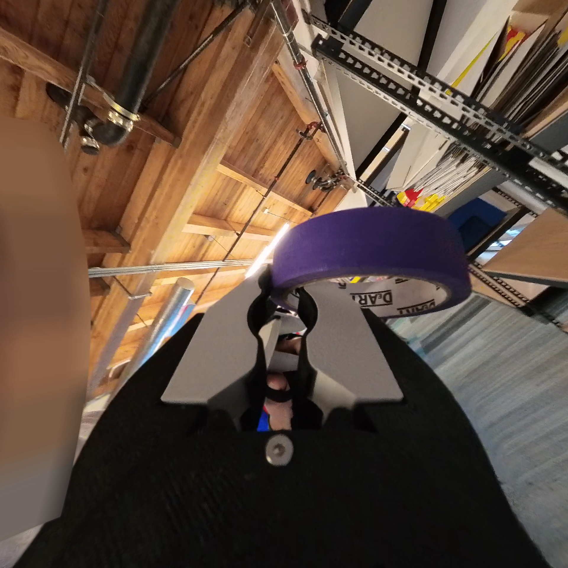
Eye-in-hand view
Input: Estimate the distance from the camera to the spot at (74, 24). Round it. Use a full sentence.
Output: The z-distance from the camera to the spot at (74, 24) is 5 feet.
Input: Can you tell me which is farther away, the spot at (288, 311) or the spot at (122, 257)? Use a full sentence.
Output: Of the pair the spot at (288, 311) and the spot at (122, 257), the one farther out is the spot at (122, 257).
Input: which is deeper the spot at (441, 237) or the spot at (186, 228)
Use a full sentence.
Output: Depth comparison of the spot at (441, 237) and the spot at (186, 228): the farther is the spot at (186, 228).
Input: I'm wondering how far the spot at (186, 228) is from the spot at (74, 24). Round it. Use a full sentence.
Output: Measured in 3D, the distance from the spot at (74, 24) to the spot at (186, 228) is 6 feet.
